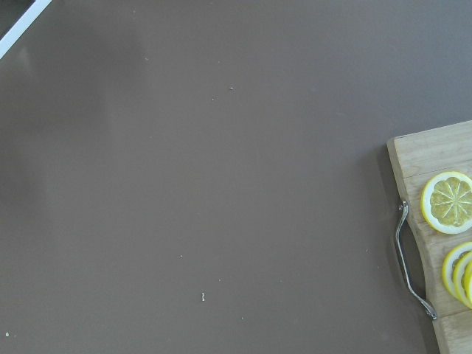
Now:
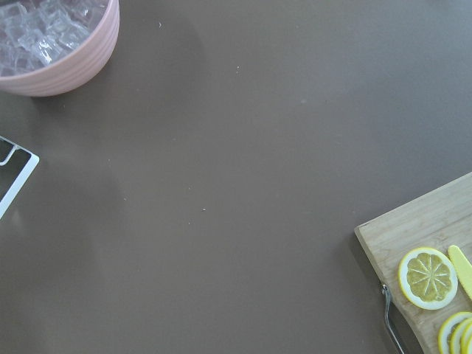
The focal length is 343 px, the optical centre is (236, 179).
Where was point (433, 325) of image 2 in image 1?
[442, 248]
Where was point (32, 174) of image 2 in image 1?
[45, 9]
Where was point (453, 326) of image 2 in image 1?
[463, 253]
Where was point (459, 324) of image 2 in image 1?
[468, 252]
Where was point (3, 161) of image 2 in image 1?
out of view
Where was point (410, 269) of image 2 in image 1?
[436, 190]
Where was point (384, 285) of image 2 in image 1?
[404, 202]
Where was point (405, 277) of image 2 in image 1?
[429, 197]
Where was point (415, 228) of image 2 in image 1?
[452, 151]
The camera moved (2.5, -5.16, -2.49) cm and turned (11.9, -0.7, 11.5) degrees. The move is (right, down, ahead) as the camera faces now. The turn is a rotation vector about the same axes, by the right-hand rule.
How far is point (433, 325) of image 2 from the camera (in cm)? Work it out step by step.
Same point in image 1: (442, 248)
Lens distortion: small
Without the rotation = (442, 248) rotated by (-11.9, 0.7, -11.5) degrees = (477, 280)
Parallax in y = 280 - 325 = -45 px
Pixels from centre = 280 - 179 = 101 px
Depth = (focal length * move down - pixels from centre * move ahead) / parallax = (343 * (-5.16) - 101 * (-2.49)) / (-45) = (-1769.88 - (-251.49)) / (-45) = -1518.39 / (-45) = 33.7 cm
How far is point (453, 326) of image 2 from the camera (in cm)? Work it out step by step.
Same point in image 1: (463, 253)
Lens distortion: small
Without the rotation = (463, 253) rotated by (-11.9, 0.7, -11.5) degrees = (500, 281)
Parallax in x = 500 - 453 = 47 px
Pixels from centre = 500 - 236 = 264 px
Depth = (focal length * move right - pixels from centre * move ahead) / parallax = (343 * 2.5 - 264 * (-2.49)) / 47 = (857.5 - (-657.36)) / 47 = 1514.86 / 47 = 32.2 cm
